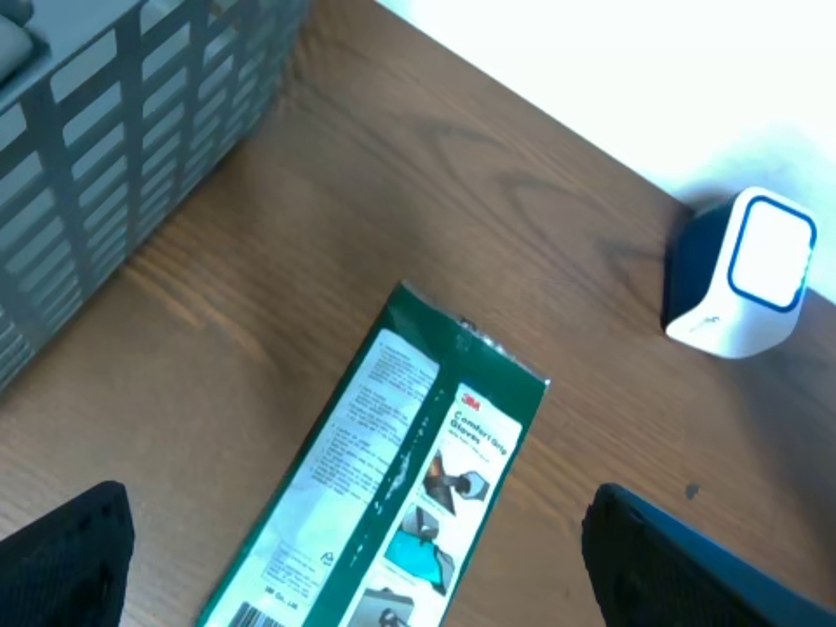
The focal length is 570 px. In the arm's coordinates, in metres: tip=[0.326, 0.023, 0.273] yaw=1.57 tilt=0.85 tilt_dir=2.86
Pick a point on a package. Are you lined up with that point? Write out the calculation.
Package: at (356, 554)
Going straight down, the gripper lands at: (210, 517)
Error right in the image ≈ 0.089 m
Error up in the image ≈ -0.021 m
Image right, in the arm's axes = (cos(yaw), sin(yaw)) = (cos(1.57), sin(1.57)) = (0.001, 1.000)
Image up, in the arm's axes = (-sin(yaw), cos(yaw)) = (-1.000, 0.001)
Move = error right × image right + error up × image up = 0.089 × (0.001, 1.000) + (-0.021) × (-1.000, 0.001) = (0.021, 0.089) m
Target = tip + move = (0.326, 0.023) + (0.021, 0.089) = (0.347, 0.112) m
Length of the move = √(0.021² + 0.089²) = 0.091 m
Lined up (within 0.02 m)? 0.091 ≥ 0.02, so no
